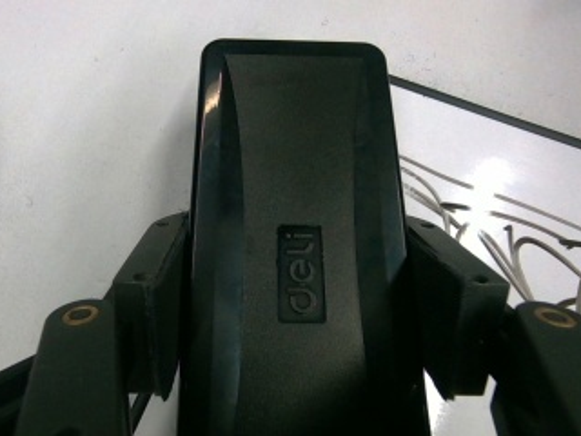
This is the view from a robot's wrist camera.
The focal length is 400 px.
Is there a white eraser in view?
No.
Distance between point 275,386 and point 331,356 please
Give it in mm.
12 mm.
What's the camera depth reading for the black plastic block eraser at 293,237? Give it in mm. Answer "n/a" if you can't see it.
79 mm.
